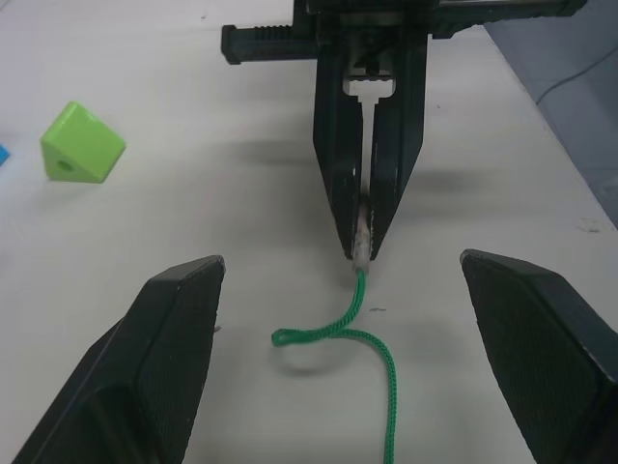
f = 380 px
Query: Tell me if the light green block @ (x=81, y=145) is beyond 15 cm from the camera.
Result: yes
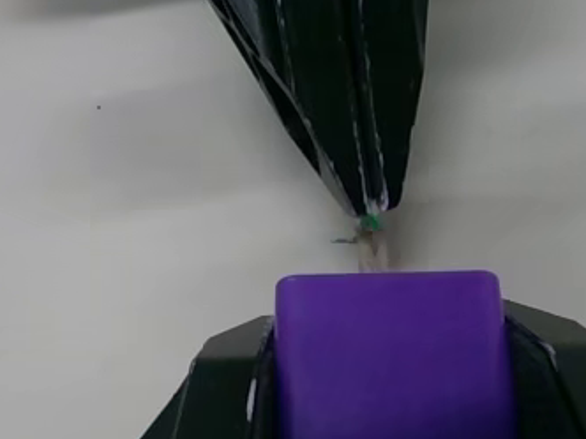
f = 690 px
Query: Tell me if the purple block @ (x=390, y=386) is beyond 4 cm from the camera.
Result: yes
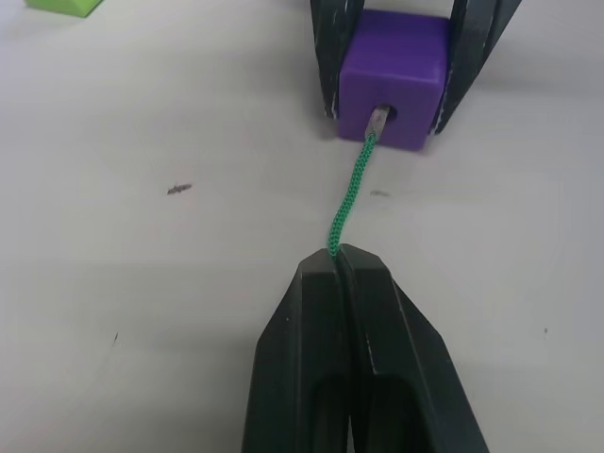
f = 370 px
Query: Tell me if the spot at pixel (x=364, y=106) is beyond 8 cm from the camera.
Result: yes
